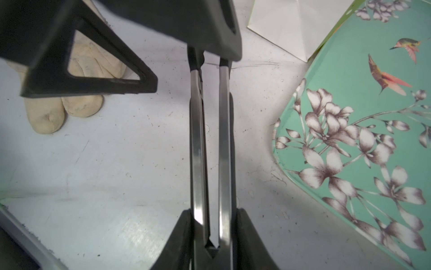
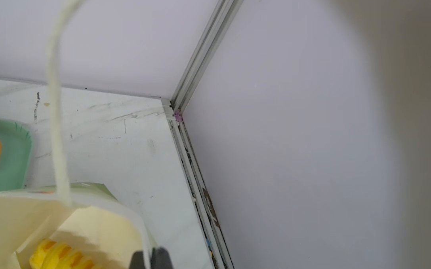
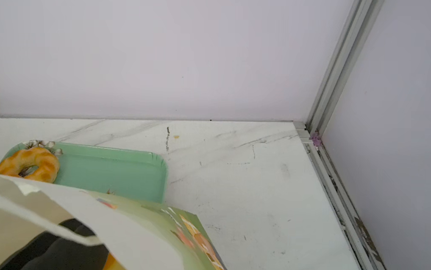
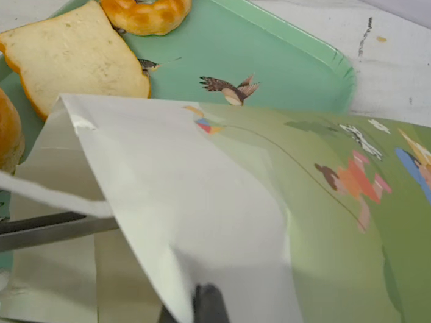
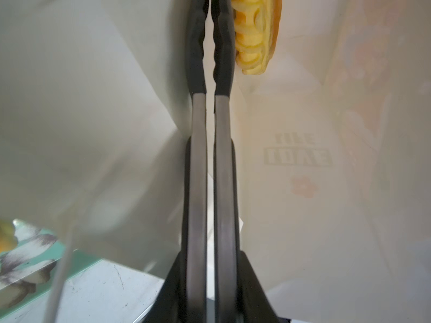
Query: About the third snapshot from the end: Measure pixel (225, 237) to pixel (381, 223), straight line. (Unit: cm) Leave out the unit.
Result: 26.2
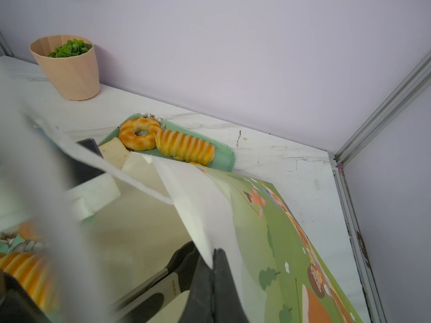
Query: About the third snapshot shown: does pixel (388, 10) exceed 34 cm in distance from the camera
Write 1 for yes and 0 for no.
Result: 1
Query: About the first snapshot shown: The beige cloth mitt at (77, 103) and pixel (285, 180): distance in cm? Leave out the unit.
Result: 26.3
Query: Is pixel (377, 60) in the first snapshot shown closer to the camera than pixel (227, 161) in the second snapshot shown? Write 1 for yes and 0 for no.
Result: 1
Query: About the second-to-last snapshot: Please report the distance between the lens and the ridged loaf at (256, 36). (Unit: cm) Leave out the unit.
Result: 17.3
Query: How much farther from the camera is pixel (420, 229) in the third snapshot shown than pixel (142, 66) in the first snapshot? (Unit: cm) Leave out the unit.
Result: 31.9
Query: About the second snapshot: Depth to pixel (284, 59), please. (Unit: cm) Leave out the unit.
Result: 44.3
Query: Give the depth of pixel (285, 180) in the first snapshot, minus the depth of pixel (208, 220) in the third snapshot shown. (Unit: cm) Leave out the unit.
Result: -28.7
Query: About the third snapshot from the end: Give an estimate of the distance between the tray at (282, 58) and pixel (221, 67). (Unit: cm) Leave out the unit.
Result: 7.1
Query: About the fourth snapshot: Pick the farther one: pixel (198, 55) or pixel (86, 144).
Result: pixel (198, 55)
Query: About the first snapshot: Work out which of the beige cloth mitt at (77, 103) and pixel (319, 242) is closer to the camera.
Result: pixel (319, 242)
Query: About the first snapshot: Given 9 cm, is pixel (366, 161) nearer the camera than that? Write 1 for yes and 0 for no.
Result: 0
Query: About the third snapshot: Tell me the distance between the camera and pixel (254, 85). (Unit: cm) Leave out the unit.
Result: 63.8
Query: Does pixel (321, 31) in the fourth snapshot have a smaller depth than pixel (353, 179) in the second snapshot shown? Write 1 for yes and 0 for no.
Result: 0
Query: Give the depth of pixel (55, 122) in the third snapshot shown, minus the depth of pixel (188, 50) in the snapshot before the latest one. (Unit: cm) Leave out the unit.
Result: 49.3
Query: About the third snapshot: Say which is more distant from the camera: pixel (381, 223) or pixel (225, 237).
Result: pixel (381, 223)
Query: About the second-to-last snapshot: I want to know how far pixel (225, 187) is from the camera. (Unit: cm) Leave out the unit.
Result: 7.3
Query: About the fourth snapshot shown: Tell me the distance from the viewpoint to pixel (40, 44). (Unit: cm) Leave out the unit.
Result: 38.0
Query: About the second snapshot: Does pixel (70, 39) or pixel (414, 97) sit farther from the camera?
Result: pixel (70, 39)
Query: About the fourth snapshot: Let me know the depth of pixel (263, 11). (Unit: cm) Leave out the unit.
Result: 46.2
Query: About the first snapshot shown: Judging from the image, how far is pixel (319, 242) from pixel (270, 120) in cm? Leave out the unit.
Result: 12.9
